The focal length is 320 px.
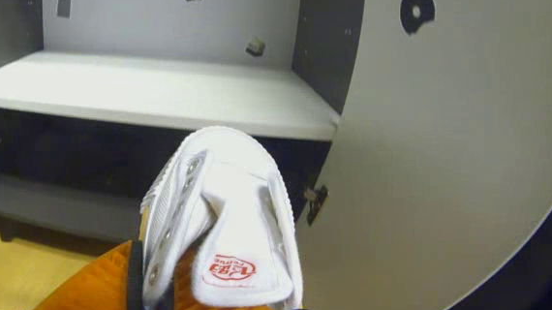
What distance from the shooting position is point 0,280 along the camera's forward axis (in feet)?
1.05

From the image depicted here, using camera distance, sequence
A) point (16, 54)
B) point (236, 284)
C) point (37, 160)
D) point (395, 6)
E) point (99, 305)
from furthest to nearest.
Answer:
point (37, 160), point (16, 54), point (395, 6), point (236, 284), point (99, 305)

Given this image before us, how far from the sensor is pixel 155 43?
490 mm

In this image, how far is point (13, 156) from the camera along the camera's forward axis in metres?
0.39

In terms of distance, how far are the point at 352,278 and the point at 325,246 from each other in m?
0.07

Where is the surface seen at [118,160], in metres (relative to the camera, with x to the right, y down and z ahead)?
(-0.281, 0.017, 0.508)

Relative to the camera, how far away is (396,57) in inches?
10.19

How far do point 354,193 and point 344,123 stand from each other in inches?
3.38

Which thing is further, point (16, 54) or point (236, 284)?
point (16, 54)

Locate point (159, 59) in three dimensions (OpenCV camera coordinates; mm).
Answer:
(-199, -191, 489)

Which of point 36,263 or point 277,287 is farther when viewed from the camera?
point 36,263

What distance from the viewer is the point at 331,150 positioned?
0.36m

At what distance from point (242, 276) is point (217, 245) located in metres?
0.02

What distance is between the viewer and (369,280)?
0.846 feet

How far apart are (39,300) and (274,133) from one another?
0.44 m

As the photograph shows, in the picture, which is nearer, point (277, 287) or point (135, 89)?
point (277, 287)

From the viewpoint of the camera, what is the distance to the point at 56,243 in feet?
1.43

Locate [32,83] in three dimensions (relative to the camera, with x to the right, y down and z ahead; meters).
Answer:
(-0.302, -0.097, 0.290)

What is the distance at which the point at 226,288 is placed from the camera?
106 mm

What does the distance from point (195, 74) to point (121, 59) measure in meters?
0.14

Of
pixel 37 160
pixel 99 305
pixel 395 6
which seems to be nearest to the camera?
pixel 99 305

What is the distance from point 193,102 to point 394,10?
250 mm

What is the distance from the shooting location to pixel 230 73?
19.11 inches
